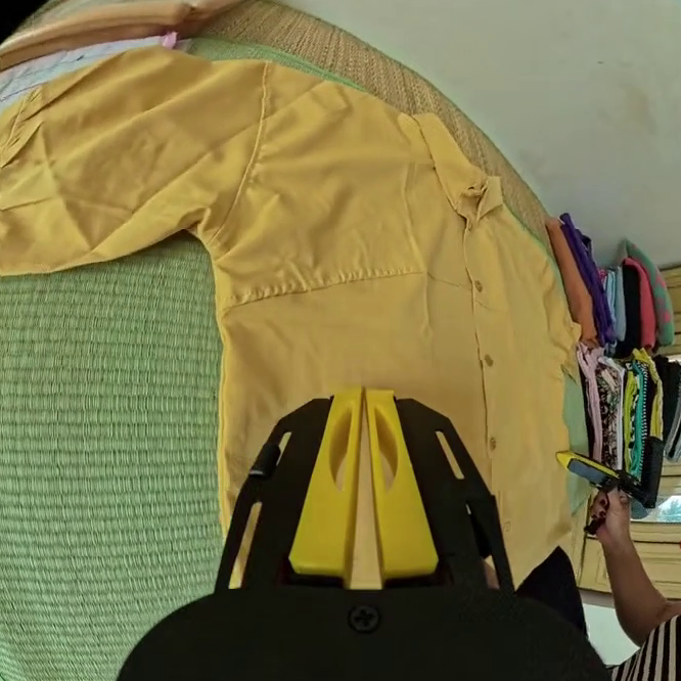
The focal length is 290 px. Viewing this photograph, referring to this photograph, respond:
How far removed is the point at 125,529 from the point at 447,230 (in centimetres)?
48.0

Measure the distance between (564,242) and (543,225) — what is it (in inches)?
3.82

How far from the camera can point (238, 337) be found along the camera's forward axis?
0.197 m

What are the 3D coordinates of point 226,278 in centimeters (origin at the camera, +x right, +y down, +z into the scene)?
(-8.4, -4.8, 20.6)

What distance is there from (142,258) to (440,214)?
0.373 metres

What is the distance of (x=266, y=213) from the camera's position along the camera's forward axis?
234 millimetres

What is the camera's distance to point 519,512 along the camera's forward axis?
339 millimetres

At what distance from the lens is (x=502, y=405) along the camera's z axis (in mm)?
373

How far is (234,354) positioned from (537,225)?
0.986m

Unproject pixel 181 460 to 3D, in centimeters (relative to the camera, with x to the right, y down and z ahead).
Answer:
(-10.5, 7.2, 15.8)

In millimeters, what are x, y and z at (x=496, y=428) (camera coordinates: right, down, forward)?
(220, 118, 352)

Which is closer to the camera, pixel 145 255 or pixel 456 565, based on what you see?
pixel 456 565

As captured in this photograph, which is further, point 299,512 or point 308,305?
point 308,305

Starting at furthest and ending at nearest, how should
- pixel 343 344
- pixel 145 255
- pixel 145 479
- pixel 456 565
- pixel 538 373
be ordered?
pixel 538 373, pixel 343 344, pixel 145 255, pixel 145 479, pixel 456 565

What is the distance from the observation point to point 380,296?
28.7 cm

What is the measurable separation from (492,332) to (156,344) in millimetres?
416

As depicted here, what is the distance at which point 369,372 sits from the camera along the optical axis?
0.847 feet

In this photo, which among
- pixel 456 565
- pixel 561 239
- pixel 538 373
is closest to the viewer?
pixel 456 565

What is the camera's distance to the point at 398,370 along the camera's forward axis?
0.277 meters

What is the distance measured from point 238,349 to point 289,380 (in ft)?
0.147

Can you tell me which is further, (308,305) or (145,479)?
(308,305)

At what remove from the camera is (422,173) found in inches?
15.36

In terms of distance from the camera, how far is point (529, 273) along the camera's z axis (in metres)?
0.553
